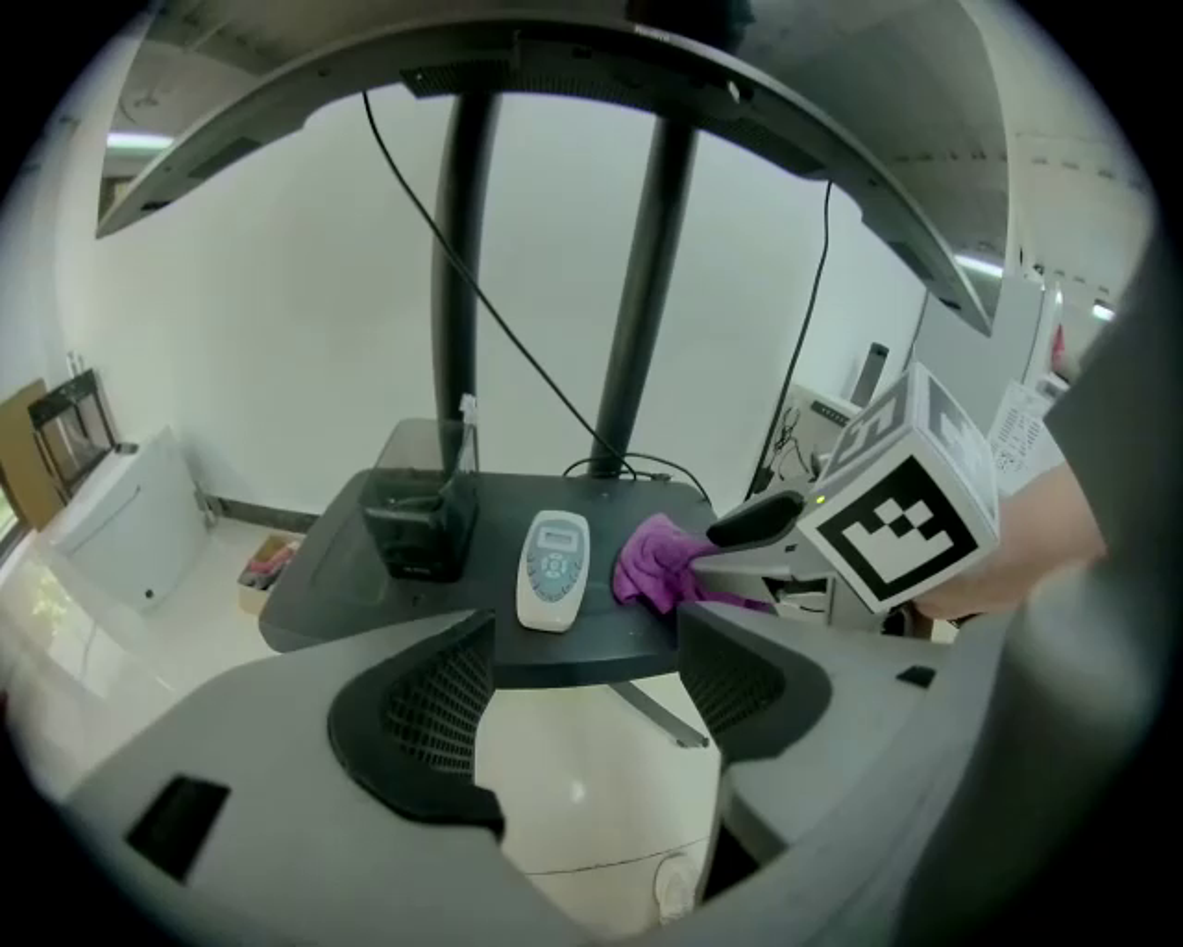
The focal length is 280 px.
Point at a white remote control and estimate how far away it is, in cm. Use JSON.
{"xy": [551, 568], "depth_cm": 22.0}
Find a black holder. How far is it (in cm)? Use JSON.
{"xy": [416, 524], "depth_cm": 18.1}
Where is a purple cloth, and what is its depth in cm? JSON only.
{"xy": [651, 561], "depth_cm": 23.4}
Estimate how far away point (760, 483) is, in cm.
95.4
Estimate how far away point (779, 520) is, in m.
0.198
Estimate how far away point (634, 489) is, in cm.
36.4
